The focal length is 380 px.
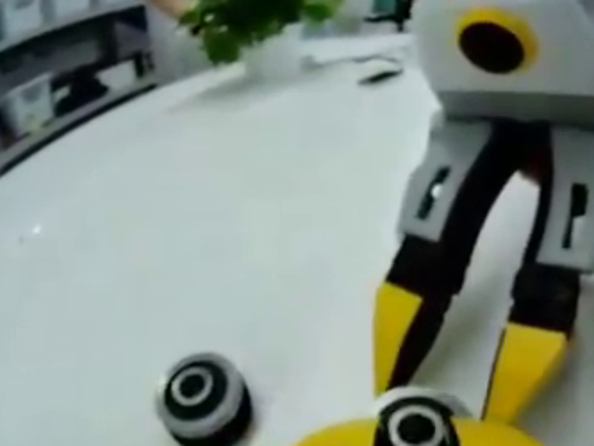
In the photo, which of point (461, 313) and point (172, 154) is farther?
point (172, 154)

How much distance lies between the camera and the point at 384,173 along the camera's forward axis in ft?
1.05

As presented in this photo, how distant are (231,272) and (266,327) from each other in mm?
58

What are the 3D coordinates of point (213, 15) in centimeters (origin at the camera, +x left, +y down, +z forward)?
(21.1, -43.9, 72.7)

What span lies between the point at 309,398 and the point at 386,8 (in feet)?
6.92

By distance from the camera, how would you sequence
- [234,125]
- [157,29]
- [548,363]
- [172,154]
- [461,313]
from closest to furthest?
[548,363] → [461,313] → [172,154] → [234,125] → [157,29]

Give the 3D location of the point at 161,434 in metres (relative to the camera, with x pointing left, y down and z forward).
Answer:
(0.070, 0.093, 0.149)

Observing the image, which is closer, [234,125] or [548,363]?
[548,363]

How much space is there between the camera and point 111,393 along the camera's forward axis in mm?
174

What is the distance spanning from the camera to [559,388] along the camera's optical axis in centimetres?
12.1

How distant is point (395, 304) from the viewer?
144 mm

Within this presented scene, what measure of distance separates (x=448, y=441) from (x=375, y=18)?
2.12 meters

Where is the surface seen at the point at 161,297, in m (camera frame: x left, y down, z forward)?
(0.091, 0.045, 0.234)

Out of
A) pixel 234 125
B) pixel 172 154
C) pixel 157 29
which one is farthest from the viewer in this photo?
pixel 157 29

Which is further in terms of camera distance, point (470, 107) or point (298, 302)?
point (298, 302)

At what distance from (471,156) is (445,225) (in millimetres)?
32

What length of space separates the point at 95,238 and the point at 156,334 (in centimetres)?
17.4

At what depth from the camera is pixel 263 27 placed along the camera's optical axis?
729mm

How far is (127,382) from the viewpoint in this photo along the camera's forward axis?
0.18 metres

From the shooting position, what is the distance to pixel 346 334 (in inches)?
7.06

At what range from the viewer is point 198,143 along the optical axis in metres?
0.50

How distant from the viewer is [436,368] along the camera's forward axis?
0.15 metres

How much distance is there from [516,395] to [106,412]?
0.624 feet
